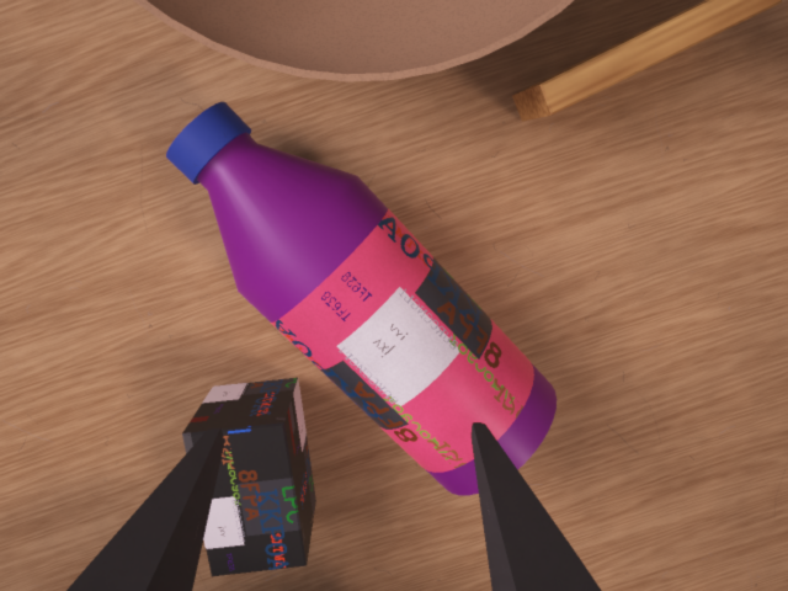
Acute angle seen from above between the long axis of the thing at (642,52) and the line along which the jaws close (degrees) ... 25°
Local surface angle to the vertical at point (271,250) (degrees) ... 60°
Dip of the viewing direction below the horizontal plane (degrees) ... 76°
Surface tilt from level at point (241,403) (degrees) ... 90°
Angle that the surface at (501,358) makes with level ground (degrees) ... 53°
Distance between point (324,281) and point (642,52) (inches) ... 5.5in
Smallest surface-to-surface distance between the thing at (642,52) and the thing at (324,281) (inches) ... 2.6in
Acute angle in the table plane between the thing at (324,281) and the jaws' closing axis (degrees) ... 48°
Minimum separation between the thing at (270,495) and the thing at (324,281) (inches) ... 0.9in
